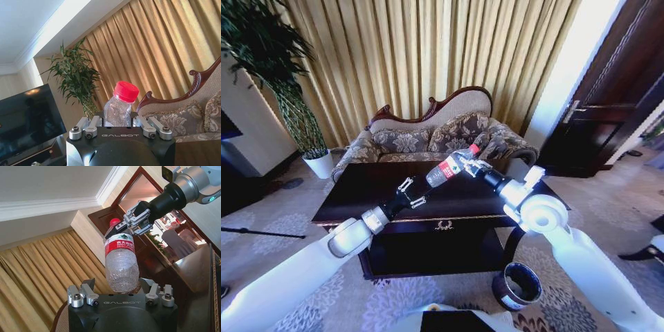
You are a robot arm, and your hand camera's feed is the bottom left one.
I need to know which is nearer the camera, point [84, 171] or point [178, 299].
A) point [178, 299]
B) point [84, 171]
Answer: A
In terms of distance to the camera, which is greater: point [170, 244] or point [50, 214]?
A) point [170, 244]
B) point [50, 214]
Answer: A
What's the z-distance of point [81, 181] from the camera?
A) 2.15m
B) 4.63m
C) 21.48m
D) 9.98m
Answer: A
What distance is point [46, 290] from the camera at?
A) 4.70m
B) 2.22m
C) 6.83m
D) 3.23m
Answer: B
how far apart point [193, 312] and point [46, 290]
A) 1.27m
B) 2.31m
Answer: B
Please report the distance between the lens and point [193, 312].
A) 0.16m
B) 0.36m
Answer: B
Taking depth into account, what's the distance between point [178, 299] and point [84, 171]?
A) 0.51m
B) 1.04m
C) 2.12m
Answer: C
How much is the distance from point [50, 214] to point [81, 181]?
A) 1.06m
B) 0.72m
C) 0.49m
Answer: B
